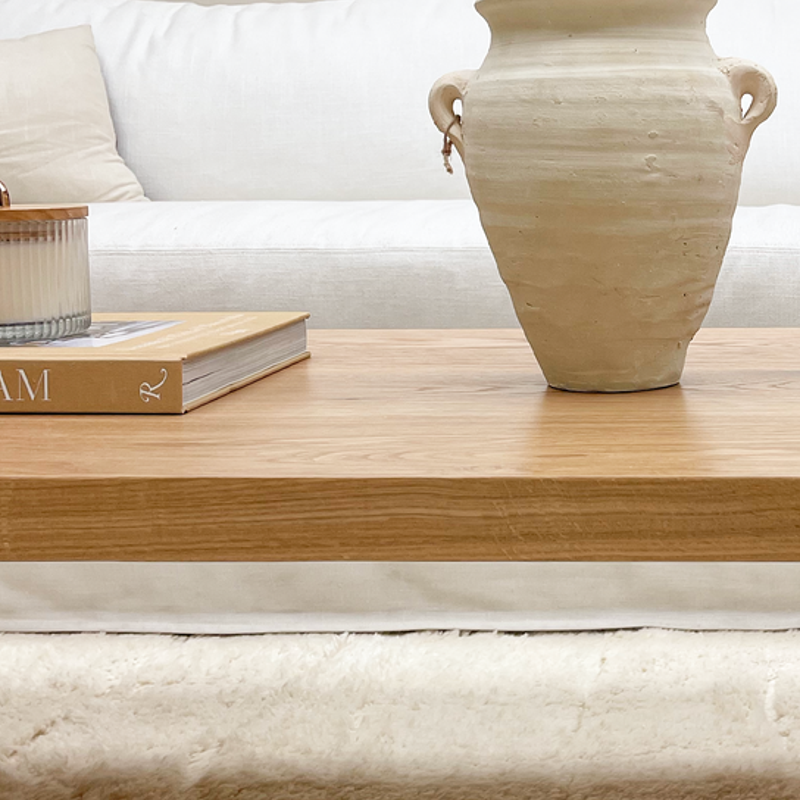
Q1. Determine whether the vase handle seen at <447, 112> is narrower than 0.055 meters. Answer yes or no.
A1. Yes.

